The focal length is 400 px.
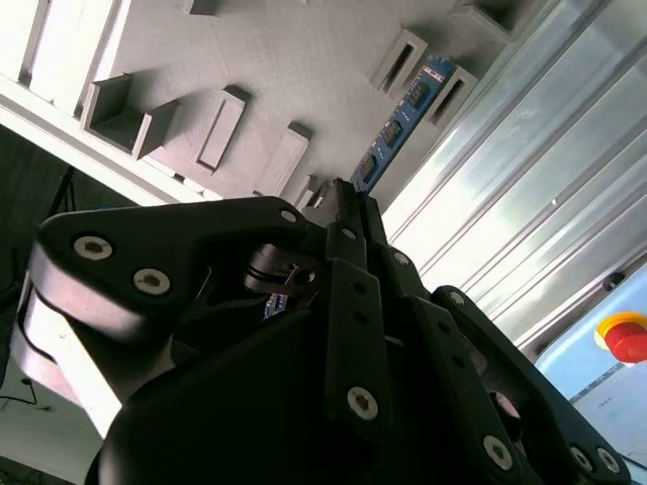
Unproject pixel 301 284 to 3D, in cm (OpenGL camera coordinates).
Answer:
(-0.6, -1.3, -11.3)

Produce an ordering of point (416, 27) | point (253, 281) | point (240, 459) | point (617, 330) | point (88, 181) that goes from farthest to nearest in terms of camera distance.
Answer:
point (88, 181) > point (617, 330) > point (416, 27) > point (253, 281) > point (240, 459)

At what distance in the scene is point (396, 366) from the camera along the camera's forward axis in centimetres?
9.0

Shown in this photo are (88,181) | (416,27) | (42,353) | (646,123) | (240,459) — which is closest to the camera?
(240,459)

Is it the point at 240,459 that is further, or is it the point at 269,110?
the point at 269,110

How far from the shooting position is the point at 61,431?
157.8 cm

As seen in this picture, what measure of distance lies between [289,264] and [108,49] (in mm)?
235

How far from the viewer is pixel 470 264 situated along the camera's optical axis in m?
0.32

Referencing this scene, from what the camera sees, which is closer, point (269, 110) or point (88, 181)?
point (269, 110)

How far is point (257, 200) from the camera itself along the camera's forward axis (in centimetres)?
11.7

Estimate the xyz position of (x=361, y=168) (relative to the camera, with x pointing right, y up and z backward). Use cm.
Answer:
(1.6, 2.9, -16.6)

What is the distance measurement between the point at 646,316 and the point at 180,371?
345 mm

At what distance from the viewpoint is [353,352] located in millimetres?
77

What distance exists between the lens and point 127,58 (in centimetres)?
25.5

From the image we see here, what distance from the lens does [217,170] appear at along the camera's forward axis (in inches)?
11.33

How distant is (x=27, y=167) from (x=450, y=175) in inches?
54.09

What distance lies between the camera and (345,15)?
235 mm

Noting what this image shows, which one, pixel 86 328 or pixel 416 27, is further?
pixel 416 27

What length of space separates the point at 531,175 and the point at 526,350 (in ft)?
0.54

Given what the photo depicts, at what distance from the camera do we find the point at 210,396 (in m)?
0.06

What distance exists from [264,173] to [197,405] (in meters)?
0.23

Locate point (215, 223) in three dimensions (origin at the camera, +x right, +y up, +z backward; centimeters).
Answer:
(-2.6, 0.4, -9.8)
